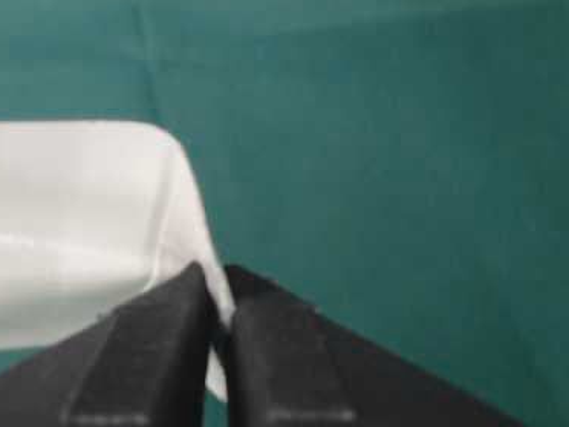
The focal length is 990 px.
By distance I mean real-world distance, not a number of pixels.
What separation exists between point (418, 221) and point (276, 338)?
0.587 ft

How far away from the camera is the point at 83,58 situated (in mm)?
311

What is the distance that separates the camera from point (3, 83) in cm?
30.0

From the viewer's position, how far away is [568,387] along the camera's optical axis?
0.852 ft

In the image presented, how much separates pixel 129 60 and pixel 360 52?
75 millimetres

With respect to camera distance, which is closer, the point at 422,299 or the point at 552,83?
the point at 422,299

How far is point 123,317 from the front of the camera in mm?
119

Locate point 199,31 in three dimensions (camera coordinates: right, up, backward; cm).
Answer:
(-2.8, 5.9, -32.6)

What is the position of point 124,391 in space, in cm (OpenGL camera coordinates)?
(-1.5, -1.7, -9.1)

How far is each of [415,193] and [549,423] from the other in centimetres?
7.8

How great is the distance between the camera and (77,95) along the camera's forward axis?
11.83 inches

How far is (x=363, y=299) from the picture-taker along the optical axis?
26.8 cm

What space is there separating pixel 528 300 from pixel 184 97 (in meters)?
0.118

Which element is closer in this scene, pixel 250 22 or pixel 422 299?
pixel 422 299

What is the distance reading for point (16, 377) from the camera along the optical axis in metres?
0.095

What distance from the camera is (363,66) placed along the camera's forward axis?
0.326 m

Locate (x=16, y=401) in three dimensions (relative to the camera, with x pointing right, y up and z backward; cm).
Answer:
(-2.4, -1.7, -8.8)

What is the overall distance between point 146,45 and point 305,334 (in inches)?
8.66

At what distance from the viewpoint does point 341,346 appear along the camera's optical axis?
0.361 feet

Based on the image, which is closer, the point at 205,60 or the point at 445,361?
the point at 445,361

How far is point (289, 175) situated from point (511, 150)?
2.79 inches
